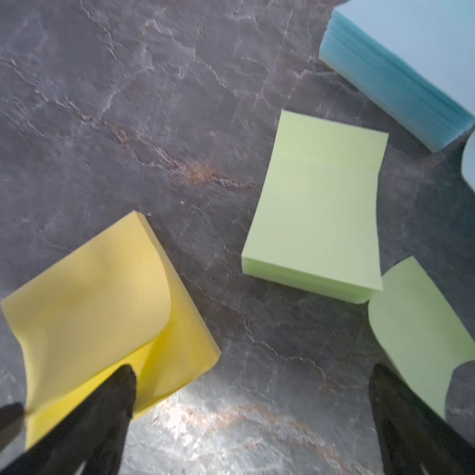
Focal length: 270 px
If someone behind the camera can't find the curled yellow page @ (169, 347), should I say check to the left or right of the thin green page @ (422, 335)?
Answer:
Left.
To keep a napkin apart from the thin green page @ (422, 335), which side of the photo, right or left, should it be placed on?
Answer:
Left.
